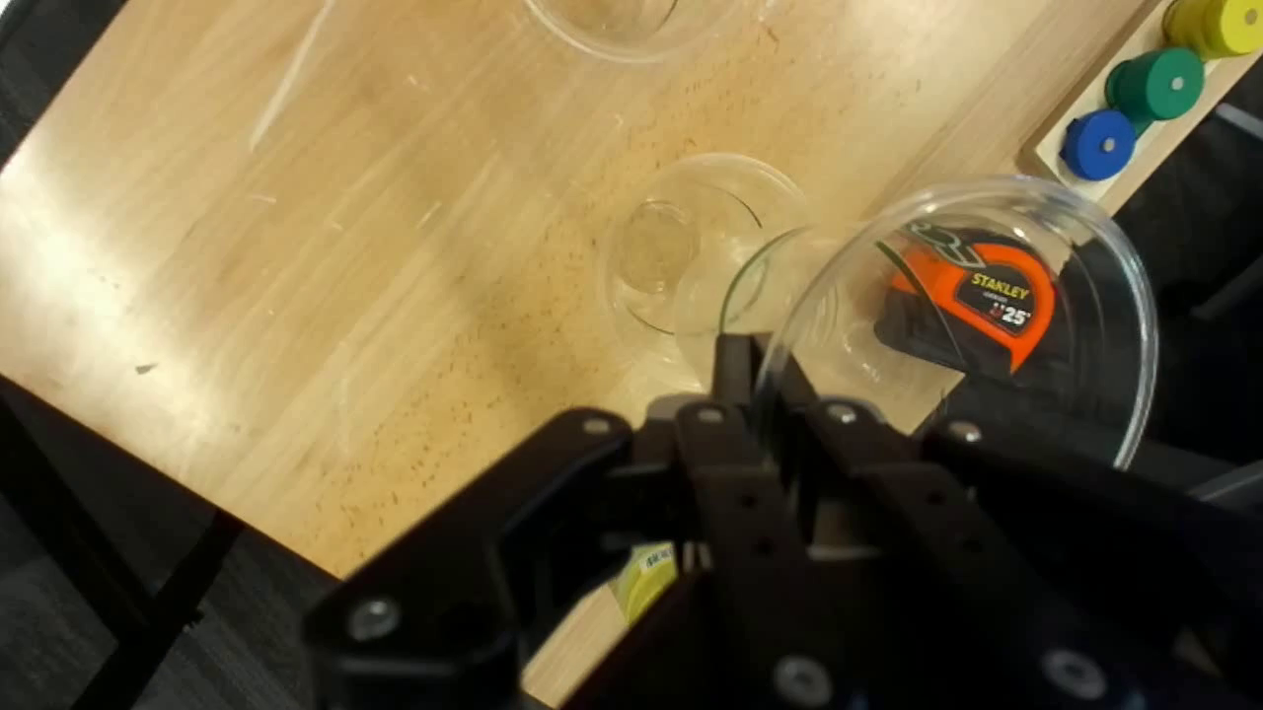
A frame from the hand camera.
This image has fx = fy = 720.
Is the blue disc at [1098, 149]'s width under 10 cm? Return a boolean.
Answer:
true
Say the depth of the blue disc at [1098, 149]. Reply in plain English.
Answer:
Estimated at 39.6 cm.
